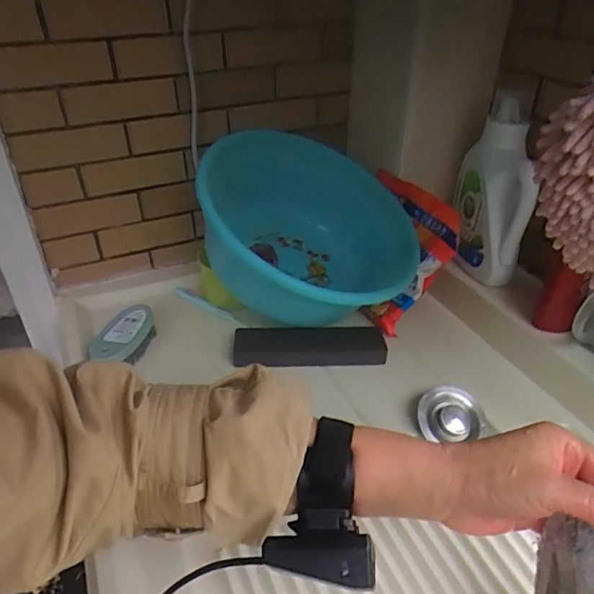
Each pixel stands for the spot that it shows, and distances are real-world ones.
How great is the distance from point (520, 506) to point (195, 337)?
0.520 meters

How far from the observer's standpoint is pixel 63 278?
2.512 feet

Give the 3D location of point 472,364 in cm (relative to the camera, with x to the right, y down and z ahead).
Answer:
(22.4, 8.6, 64.0)

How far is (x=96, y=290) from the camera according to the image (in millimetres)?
775

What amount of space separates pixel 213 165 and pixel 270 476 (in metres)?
0.506

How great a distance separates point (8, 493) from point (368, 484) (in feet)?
0.655

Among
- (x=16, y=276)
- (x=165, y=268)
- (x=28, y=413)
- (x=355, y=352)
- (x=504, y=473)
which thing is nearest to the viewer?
(x=28, y=413)

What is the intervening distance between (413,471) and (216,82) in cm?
62.0

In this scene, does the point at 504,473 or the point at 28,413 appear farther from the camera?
the point at 504,473

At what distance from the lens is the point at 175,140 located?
728 millimetres

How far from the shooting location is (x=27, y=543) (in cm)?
25.4

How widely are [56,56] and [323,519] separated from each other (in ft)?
1.926

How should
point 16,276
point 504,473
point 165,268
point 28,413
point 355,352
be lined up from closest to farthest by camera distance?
point 28,413, point 504,473, point 355,352, point 16,276, point 165,268

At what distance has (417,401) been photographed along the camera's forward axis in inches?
23.57

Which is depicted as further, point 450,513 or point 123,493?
point 450,513

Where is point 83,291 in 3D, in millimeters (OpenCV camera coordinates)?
(-327, -8, 770)

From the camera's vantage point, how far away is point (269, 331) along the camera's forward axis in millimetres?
673

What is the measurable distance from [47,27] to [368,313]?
0.559 meters

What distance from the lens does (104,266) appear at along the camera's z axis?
0.784 meters

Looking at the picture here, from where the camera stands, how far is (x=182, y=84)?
2.199ft

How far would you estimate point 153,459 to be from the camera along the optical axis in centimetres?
30.6

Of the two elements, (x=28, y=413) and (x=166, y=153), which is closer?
(x=28, y=413)

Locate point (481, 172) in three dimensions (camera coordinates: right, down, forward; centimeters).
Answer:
(25.4, -17.1, 68.9)
